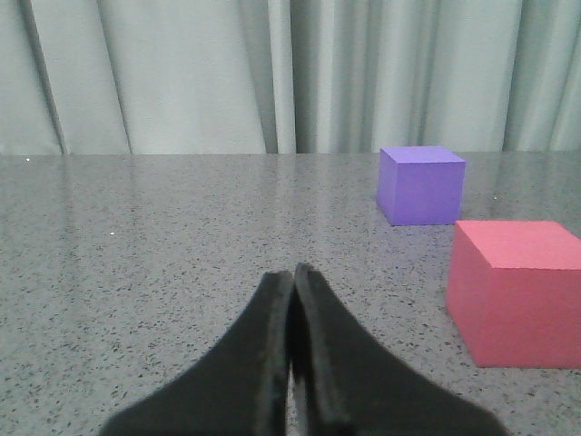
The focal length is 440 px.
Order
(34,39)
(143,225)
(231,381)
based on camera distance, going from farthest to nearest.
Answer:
1. (34,39)
2. (143,225)
3. (231,381)

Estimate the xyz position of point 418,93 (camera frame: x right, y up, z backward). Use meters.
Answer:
(0.191, 0.156, -0.667)

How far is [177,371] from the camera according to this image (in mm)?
231

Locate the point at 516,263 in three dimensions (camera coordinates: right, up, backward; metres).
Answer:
(0.109, -0.032, -0.218)

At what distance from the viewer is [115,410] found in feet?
0.682

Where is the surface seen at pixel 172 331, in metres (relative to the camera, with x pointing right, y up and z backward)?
(-0.069, -0.079, -0.262)

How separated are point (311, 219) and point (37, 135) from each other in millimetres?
448

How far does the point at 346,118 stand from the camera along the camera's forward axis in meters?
0.686

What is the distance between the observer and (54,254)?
358mm

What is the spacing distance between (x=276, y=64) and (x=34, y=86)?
331 mm

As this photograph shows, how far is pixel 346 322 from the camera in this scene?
0.292ft

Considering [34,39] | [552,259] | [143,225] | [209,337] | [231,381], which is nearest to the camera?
[231,381]

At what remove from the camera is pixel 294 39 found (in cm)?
64.0

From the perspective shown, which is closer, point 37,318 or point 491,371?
point 491,371

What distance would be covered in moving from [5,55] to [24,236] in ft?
1.092

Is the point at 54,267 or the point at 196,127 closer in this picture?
the point at 54,267

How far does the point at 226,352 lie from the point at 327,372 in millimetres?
18

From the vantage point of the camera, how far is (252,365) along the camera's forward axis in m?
0.072

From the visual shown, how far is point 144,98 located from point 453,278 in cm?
50.5

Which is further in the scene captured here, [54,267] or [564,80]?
[564,80]

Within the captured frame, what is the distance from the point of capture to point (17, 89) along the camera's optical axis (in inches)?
24.00

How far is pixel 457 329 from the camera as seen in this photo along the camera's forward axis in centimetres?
26.3

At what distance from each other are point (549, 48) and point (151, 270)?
1.961 feet
